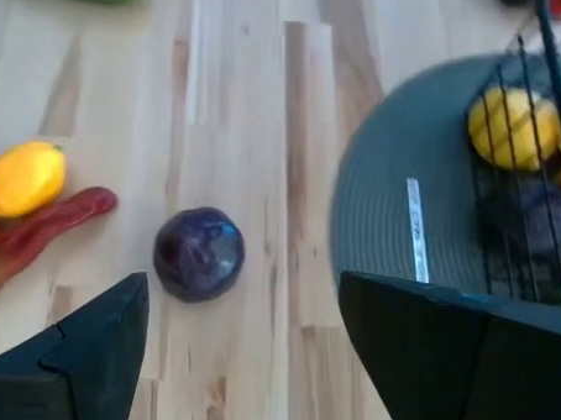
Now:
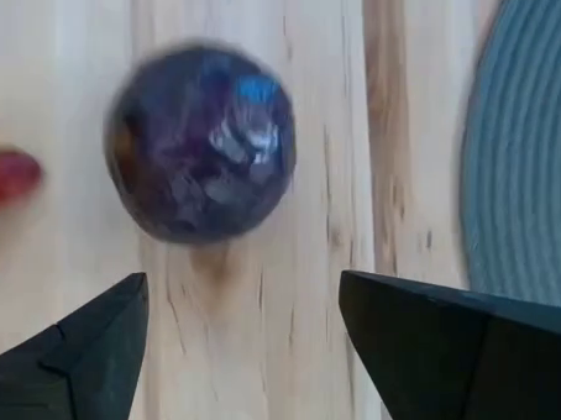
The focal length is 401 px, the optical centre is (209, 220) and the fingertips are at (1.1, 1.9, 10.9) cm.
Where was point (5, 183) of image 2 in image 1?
[100, 204]
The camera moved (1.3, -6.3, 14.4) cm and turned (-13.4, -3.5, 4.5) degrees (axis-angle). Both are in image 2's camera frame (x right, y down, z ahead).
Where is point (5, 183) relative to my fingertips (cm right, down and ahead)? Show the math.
Same point in image 1: (100, 204)
Lens distortion: small
With the camera's turn undone = (100, 204) rotated by (13.4, 3.5, -4.5) degrees = (118, 116)
Parallax in x = 118 - 5 = 113 px
Pixels from centre = 118 - 209 = -91 px
Depth = (focal length * move right - pixels from centre * move ahead) / parallax = (401 * 1.3 - (-91) * 14.4) / 113 = (521.3 - (-1310.4)) / 113 = 1831.7 / 113 = 16.2 cm
Right of the camera = (x - centre x) * depth / focal length = (5 - 209) * 16.2 / 401 = -8.2 cm
Down from the camera = (y - centre y) * depth / focal length = (183 - 220) * 16.2 / 401 = -1.5 cm
Offset = (right, down, depth) - fingertips = (-8.2, -1.5, 16.2) - (1.1, 1.9, 10.9) = (-9.3, -3.4, 5.3) cm
Between the fingers? no
